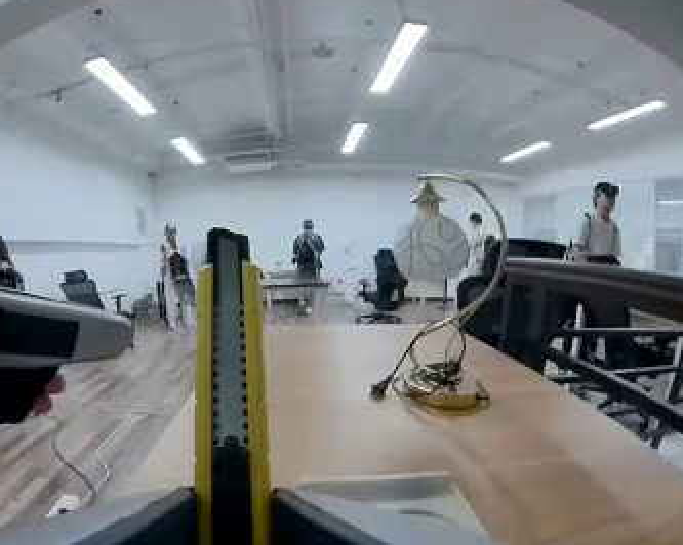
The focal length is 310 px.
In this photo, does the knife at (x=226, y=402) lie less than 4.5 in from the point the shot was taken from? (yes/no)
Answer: yes
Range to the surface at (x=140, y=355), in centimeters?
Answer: I'd estimate 283.3 cm.
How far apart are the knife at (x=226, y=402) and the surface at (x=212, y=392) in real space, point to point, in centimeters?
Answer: approx 0.6 cm
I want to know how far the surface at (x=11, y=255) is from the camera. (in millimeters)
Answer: Around 2051 mm.
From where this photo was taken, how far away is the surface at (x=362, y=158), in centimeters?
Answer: About 584.6 cm from the camera.
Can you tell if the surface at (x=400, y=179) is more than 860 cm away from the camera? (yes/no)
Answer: no
